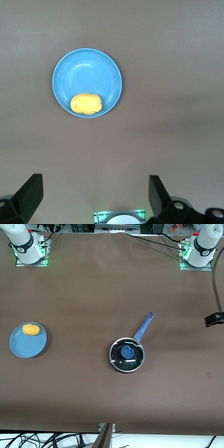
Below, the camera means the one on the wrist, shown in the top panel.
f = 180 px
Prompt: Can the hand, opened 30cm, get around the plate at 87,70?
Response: Yes.

